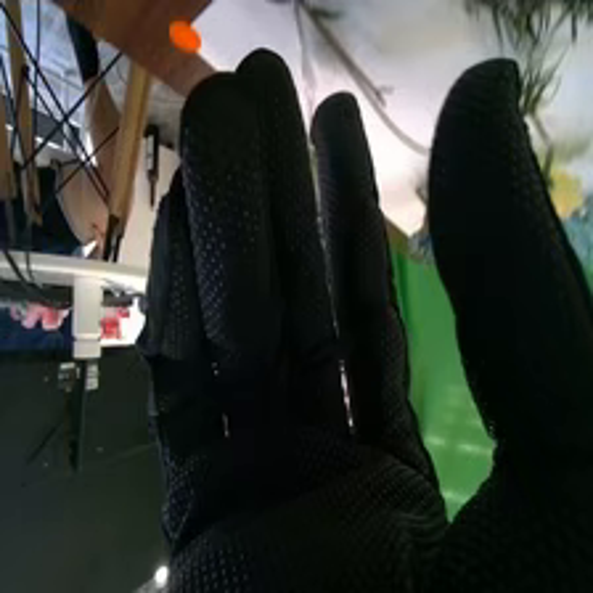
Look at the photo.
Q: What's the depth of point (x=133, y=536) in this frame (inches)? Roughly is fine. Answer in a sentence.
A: In camera coordinates, point (x=133, y=536) has a depth of 30 in.
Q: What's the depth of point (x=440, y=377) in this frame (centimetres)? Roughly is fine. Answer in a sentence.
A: The z-distance from the camera to point (x=440, y=377) is 127 cm.
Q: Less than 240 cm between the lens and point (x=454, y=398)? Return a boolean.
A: True
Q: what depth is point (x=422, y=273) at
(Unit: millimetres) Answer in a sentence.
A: From the lens, point (x=422, y=273) is about 1335 mm away.
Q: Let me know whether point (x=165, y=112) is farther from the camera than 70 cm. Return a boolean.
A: True
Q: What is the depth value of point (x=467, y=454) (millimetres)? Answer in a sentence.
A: Point (x=467, y=454) has a depth from the camera of 1188 mm.
